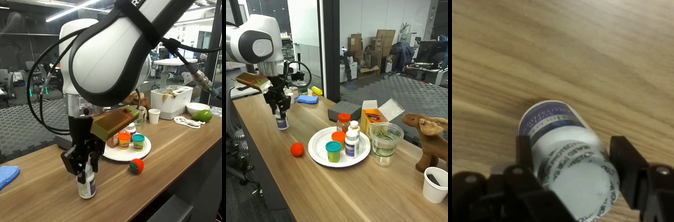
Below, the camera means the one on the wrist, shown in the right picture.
* **the point at (474, 157) camera distance:** 0.240 m.
* **the white pill bottle seen at (575, 165) observed depth:** 0.152 m.
* **the point at (499, 91) z-depth:** 0.227 m.
* **estimated depth of the point at (627, 173):** 0.151 m.
* **closer to viewer the point at (551, 109) vs the point at (643, 70):** The point at (551, 109).
* **Euclidean the point at (474, 157)–the white pill bottle seen at (575, 165):** 0.117 m.
